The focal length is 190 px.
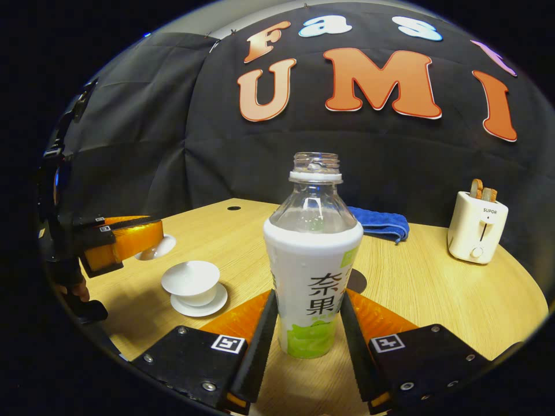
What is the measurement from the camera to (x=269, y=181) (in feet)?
2.237

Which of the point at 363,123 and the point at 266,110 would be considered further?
the point at 266,110

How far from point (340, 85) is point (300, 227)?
1.837 feet

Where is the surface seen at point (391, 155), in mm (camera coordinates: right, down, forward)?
(304, -167, 415)

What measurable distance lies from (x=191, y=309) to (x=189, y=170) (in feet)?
2.745

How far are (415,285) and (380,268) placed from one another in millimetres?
77

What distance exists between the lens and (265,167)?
66.6 cm

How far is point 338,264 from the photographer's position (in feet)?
0.278

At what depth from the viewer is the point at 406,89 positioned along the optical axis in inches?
12.07

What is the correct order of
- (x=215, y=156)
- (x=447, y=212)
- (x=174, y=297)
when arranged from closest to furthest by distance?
(x=174, y=297) < (x=447, y=212) < (x=215, y=156)

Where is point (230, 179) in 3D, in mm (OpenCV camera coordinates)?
(-207, -140, 776)

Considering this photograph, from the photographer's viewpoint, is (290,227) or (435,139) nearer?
(290,227)

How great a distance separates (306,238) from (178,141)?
0.965 meters

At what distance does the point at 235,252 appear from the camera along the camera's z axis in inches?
14.18

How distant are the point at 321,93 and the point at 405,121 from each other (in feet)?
0.879

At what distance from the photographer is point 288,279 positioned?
0.308 ft

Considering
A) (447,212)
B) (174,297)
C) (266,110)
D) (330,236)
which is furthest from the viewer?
(266,110)

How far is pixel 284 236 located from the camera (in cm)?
8.6

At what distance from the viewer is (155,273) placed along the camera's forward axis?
0.281 meters

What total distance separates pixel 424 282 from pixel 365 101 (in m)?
0.521

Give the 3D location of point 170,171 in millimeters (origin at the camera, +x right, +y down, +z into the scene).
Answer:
(-570, -214, 843)

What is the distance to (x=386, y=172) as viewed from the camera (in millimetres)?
441
